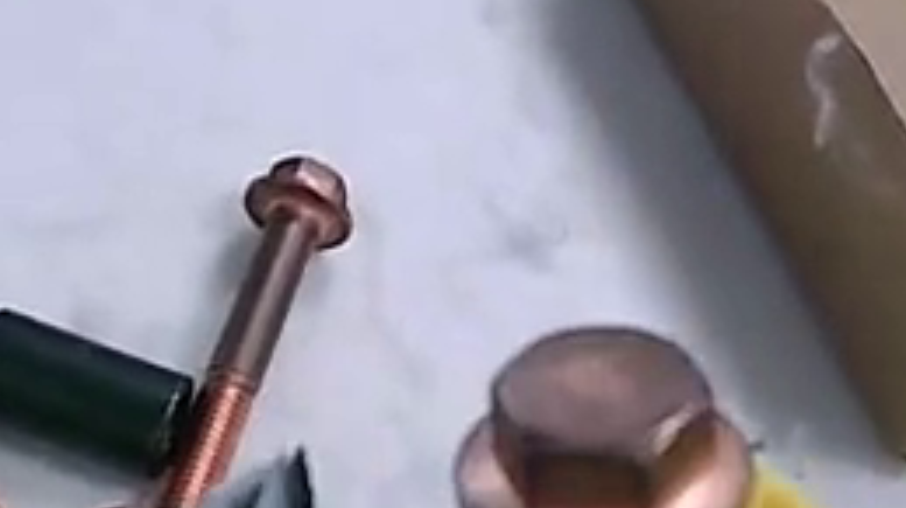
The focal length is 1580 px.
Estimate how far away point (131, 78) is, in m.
0.311
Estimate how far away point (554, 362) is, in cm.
11.3
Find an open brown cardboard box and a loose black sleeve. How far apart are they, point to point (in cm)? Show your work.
Open brown cardboard box: pixel (795, 169), depth ≈ 30.2 cm
Loose black sleeve: pixel (82, 390), depth ≈ 25.4 cm
Gap across the image ≈ 13.1 cm
Depth gap = 30.2 - 25.4 = 4.8 cm
Total distance = sqrt(gap across the image^2 + depth gap^2) = sqrt(13.1^2 + 4.8^2) = 14.0 cm
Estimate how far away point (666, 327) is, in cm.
29.9
